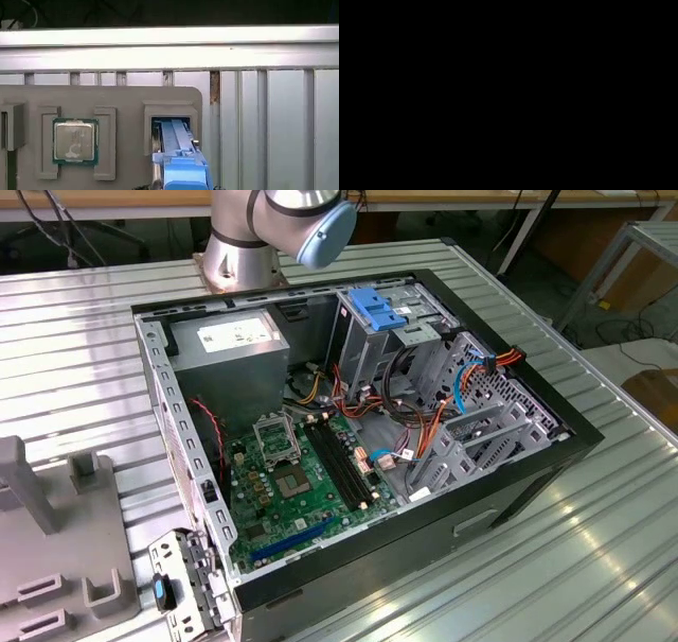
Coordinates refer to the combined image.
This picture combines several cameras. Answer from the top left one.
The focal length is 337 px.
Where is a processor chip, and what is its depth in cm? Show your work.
Position in the image: (76, 142)
Endpoints: (52, 141), (98, 141)
Size in pixels = 98 - 52 = 46 px
Real size ≈ 3.7 cm
Depth = focal length · real size / size in pixels = 337 · 3.7 / 46 = 27.1 cm
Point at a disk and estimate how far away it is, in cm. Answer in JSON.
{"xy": [183, 177], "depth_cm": 13.6}
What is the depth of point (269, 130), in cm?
28.5
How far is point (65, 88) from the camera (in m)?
0.280
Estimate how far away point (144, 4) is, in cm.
110.6
